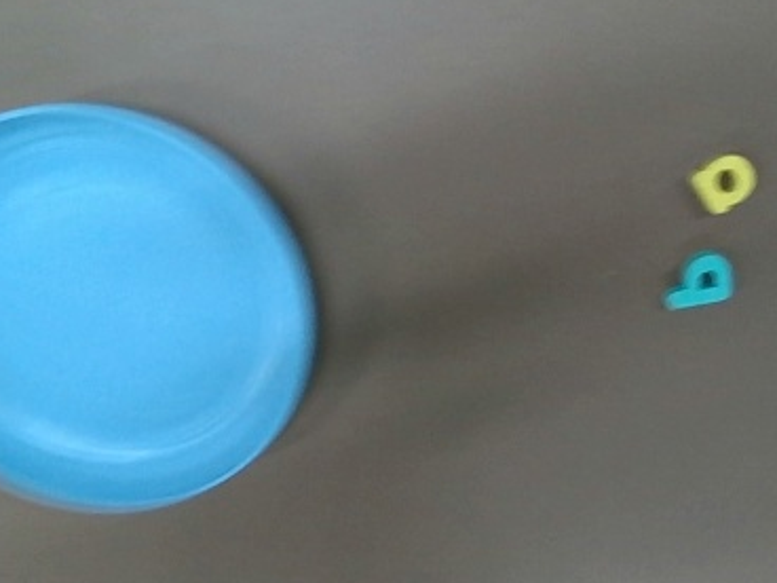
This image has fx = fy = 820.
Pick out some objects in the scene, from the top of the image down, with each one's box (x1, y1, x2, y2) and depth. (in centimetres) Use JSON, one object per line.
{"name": "yellow letter", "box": [690, 154, 756, 215], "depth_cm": 39.4}
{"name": "blue letter", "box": [663, 251, 735, 311], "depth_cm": 40.9}

